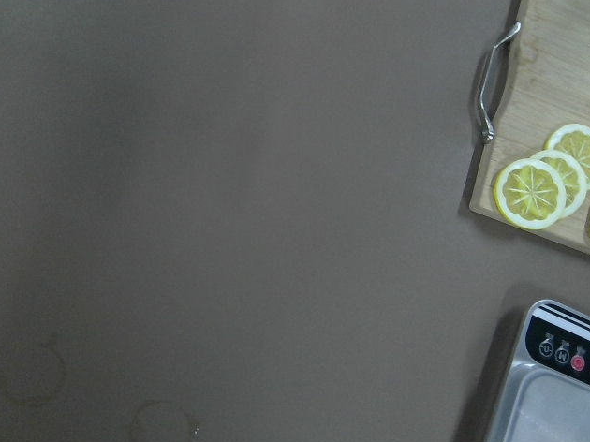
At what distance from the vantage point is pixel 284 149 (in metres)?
0.36

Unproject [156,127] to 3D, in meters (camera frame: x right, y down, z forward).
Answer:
(-0.110, -0.075, 0.349)

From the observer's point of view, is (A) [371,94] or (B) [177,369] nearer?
(B) [177,369]

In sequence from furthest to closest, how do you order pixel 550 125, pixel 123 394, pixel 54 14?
pixel 550 125
pixel 54 14
pixel 123 394

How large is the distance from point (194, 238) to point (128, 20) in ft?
0.61

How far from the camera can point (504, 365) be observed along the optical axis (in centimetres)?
36.1

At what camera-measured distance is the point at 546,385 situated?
1.085 feet

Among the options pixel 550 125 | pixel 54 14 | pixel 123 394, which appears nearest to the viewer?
pixel 123 394

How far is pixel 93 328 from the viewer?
326mm

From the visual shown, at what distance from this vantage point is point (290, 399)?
338mm

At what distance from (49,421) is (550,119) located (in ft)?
1.53

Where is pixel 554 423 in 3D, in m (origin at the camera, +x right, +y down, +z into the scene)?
(0.198, 0.155, 0.328)

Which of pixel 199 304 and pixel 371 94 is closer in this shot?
pixel 199 304

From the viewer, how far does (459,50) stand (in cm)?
39.2

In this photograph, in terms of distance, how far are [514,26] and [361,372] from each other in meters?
0.34

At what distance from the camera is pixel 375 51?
0.38 m

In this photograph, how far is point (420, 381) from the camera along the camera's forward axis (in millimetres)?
351

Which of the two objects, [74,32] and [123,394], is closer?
[123,394]

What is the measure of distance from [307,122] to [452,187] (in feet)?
0.45

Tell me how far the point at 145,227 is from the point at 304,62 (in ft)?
0.62

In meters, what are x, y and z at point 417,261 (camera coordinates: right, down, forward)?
(0.102, 0.034, 0.363)

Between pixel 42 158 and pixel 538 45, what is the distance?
1.400ft

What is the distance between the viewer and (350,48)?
37.8 centimetres
